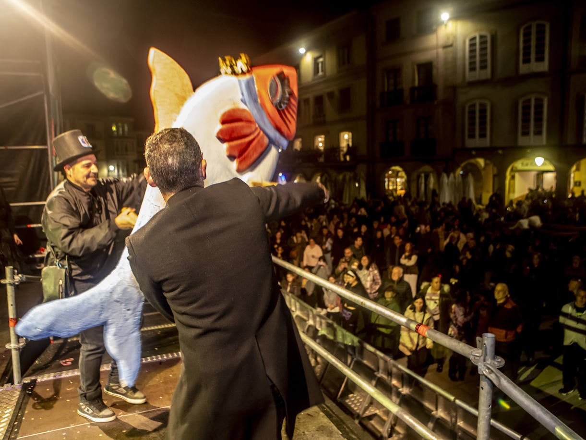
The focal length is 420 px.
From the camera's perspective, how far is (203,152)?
280cm

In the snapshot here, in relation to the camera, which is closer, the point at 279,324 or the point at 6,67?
the point at 279,324

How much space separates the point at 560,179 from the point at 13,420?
22.6 meters

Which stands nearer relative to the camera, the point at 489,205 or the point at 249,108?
the point at 249,108

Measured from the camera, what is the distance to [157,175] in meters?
1.65

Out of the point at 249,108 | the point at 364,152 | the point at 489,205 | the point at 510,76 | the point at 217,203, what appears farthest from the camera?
the point at 364,152

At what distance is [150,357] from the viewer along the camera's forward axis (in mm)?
3836

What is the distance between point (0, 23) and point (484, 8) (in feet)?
73.4

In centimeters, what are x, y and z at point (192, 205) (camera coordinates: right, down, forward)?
(-37, -5, 156)

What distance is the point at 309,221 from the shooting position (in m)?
12.0

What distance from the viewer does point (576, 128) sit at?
1935 centimetres

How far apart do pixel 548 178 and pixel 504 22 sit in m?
8.27

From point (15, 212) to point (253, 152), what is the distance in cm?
649

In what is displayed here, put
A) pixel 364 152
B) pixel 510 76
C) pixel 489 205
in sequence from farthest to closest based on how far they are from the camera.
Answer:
pixel 364 152 → pixel 510 76 → pixel 489 205

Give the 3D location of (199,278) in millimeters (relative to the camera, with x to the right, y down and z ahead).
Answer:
(-344, 214, 1539)

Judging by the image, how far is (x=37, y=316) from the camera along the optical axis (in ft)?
9.04

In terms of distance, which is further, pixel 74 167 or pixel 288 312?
pixel 74 167

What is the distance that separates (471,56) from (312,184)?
24.0m

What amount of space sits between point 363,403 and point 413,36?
2484cm

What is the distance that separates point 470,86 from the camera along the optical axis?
2260 cm

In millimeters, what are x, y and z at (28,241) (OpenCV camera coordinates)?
(-5010, 403, 7905)

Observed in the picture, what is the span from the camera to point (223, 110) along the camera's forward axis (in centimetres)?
282

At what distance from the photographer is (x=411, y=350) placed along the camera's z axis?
5.34m
